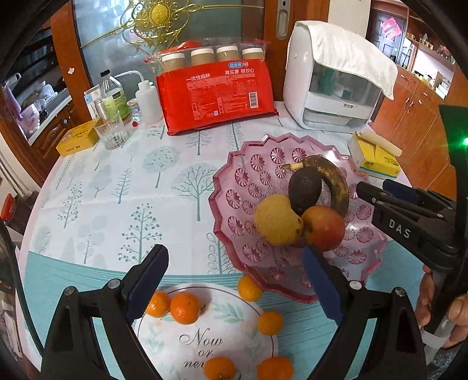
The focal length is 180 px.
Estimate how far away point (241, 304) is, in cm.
21.5
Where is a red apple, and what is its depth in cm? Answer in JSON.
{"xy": [325, 231], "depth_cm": 21.2}
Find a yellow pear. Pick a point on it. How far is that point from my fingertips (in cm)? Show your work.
Where the fingertips would meet: at (232, 245), depth: about 13.1 cm
Yellow pear: at (276, 221), depth: about 21.7 cm
Ahead = object depth - fingertip depth = 21.7 - 13.1 = 8.6 cm
Right of the fingertips: about 5.5 cm
Down from the fingertips: about -0.6 cm
Total distance = sqrt(ahead^2 + right^2 + down^2) = sqrt(8.6^2 + 5.5^2 + (-0.6)^2) = 10.2 cm
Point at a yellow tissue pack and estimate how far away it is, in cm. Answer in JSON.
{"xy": [377, 158], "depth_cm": 30.9}
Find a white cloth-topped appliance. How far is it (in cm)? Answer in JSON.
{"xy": [330, 85], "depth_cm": 31.7}
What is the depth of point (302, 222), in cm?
22.0
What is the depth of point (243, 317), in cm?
20.5
